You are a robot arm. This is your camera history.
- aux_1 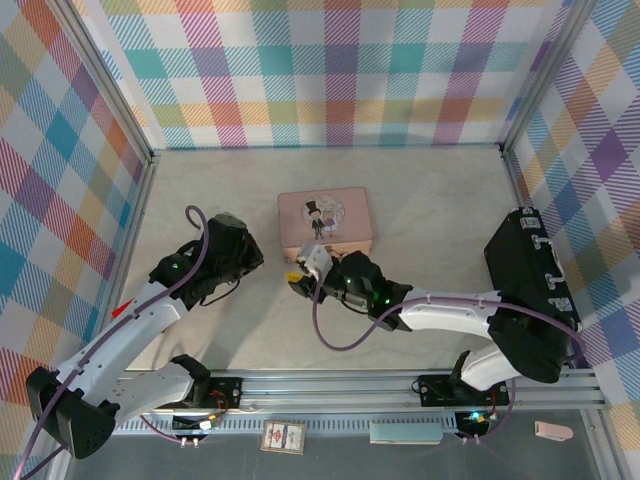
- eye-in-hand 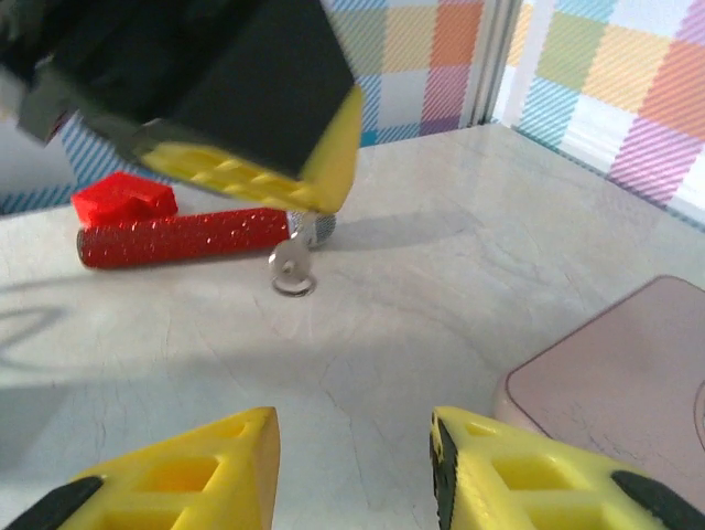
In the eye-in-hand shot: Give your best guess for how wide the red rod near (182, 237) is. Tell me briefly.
Roughly 42 millimetres.
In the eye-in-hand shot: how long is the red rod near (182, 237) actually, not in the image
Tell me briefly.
Probably 183 millimetres.
